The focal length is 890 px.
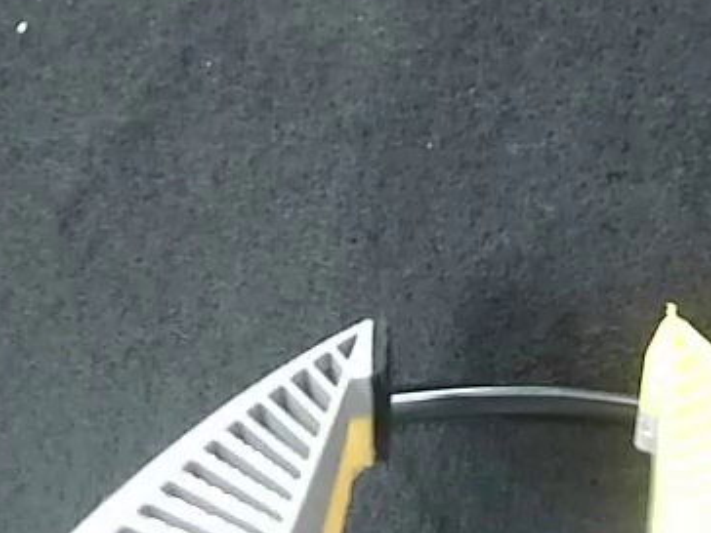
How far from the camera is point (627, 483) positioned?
0.13m

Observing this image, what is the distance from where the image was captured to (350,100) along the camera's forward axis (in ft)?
0.48

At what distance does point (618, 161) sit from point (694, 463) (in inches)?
2.06

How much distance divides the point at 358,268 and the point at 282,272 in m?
0.01

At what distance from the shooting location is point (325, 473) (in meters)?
0.10

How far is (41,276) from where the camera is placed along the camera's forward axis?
166mm

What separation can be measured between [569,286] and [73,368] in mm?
89

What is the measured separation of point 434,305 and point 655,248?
0.116 feet

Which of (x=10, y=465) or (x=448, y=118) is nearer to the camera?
(x=448, y=118)

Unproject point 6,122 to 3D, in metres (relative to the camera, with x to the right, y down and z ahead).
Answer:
(-0.064, -0.027, 0.168)

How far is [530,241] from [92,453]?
3.37 inches

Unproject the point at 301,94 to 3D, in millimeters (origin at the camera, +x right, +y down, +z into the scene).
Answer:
(-9, -29, 149)

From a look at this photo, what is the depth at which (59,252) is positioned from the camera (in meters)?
0.17

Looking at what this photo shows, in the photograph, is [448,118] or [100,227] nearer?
[448,118]

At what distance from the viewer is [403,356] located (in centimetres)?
14.4

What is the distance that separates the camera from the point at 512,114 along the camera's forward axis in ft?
0.45

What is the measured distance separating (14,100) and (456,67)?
0.271 feet

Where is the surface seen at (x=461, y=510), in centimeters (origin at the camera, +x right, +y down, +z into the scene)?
(1.7, 3.8, 14.1)

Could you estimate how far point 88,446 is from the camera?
0.16 metres

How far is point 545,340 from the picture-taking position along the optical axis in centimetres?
13.7

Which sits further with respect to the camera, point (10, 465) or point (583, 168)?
point (10, 465)
